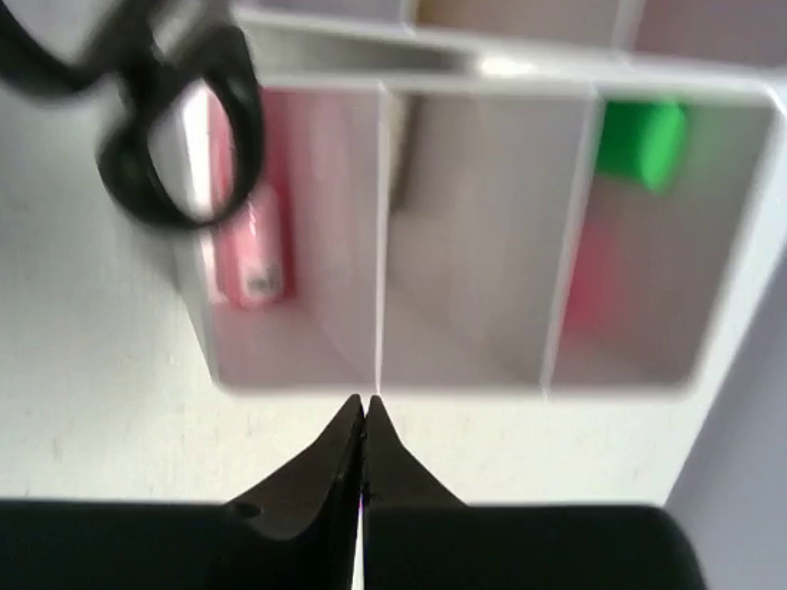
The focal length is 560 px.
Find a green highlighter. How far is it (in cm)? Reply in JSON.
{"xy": [642, 142], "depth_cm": 16.6}
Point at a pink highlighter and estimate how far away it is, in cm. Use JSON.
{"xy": [249, 243], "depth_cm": 22.0}
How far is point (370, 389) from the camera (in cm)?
18.1
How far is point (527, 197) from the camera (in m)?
0.171
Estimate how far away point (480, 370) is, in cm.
19.5
